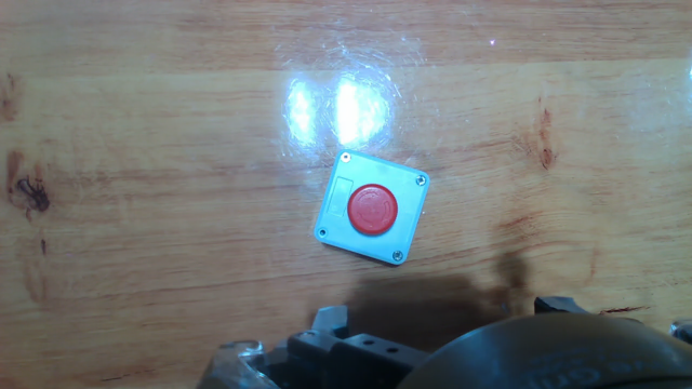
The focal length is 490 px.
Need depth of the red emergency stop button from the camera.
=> Around 13 inches.
